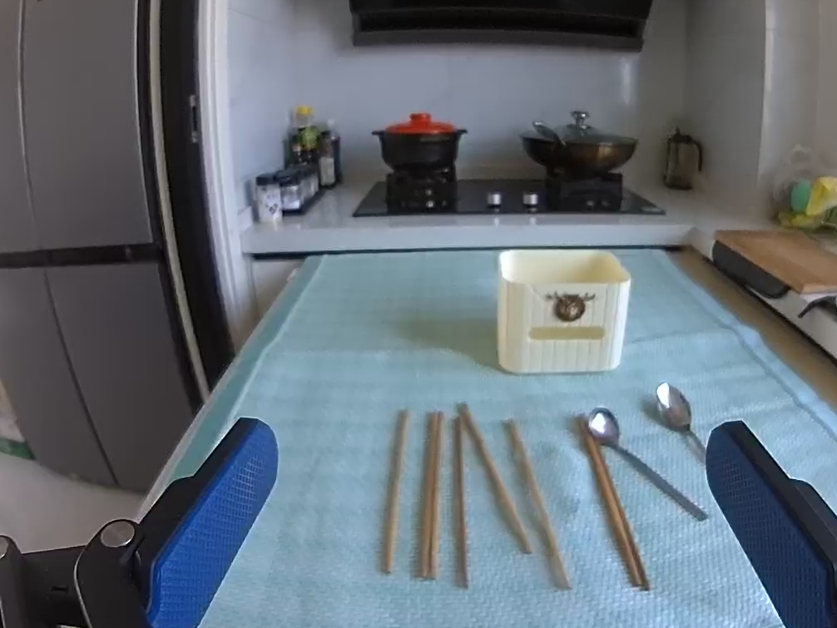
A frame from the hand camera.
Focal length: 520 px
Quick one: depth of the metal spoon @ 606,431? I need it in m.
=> 0.518m
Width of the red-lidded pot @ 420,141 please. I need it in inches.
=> 8.0in
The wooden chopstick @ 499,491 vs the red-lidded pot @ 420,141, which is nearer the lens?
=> The wooden chopstick
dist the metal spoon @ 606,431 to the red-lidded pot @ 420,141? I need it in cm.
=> 92.4cm
